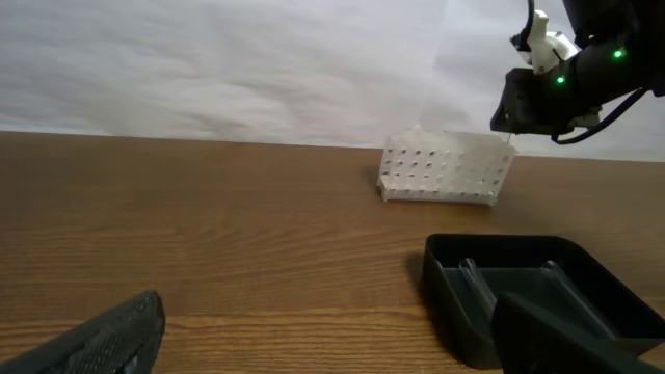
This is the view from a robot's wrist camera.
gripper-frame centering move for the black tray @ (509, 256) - Right 20.3 centimetres, down 16.5 centimetres
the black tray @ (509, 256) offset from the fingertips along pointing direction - 24.3 centimetres
